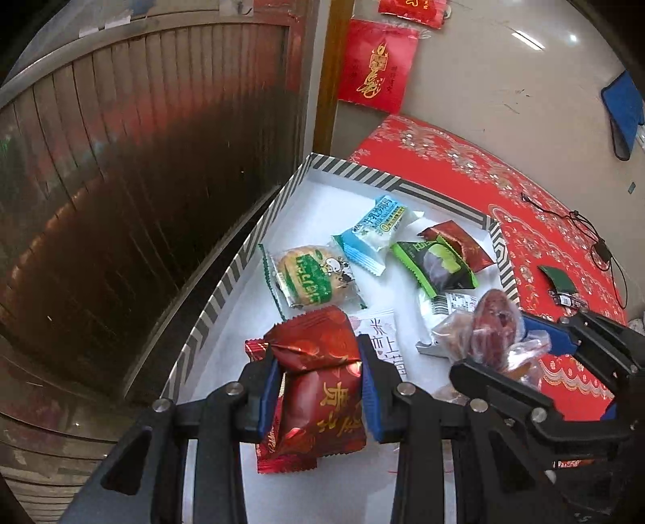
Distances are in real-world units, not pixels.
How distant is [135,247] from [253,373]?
0.280m

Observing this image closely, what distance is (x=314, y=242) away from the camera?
0.691 ft

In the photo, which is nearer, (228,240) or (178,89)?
(178,89)

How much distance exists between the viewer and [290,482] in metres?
0.108

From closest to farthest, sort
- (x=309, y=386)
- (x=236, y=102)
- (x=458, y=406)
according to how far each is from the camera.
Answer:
(x=458, y=406), (x=309, y=386), (x=236, y=102)

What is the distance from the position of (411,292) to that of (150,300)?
0.353 meters

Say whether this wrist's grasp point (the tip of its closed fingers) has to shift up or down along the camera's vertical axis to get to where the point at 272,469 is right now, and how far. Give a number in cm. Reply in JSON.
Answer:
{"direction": "down", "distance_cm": 7.2}

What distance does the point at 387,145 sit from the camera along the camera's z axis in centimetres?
36.2

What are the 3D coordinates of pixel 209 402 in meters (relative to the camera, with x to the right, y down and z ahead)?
(-0.035, 0.041, 0.067)

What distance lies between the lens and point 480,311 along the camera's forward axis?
0.096 m

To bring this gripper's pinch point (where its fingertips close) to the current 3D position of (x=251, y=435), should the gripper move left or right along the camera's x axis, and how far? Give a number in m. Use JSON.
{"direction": "left", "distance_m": 0.021}

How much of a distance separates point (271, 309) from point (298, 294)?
2.9 centimetres

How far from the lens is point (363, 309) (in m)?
0.179

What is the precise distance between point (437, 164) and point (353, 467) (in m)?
0.427

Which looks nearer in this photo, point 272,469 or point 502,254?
point 272,469

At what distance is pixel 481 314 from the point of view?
94mm

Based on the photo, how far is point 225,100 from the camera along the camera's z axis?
11.31 inches

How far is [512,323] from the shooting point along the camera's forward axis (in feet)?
0.301

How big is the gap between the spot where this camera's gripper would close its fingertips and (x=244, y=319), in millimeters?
62

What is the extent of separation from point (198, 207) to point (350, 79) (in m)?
0.511

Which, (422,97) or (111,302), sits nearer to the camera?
(111,302)

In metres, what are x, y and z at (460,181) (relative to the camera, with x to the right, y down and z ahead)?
(0.231, -0.156, 0.332)

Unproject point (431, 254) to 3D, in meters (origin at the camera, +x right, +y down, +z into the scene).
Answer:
(0.089, -0.019, 0.180)

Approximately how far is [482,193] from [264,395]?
424 millimetres

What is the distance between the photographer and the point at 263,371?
8.8 centimetres

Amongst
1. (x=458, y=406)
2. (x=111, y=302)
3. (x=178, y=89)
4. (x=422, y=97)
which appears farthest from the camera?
(x=422, y=97)

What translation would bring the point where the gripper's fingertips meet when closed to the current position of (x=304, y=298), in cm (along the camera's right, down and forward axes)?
(-0.8, -2.2, 2.2)
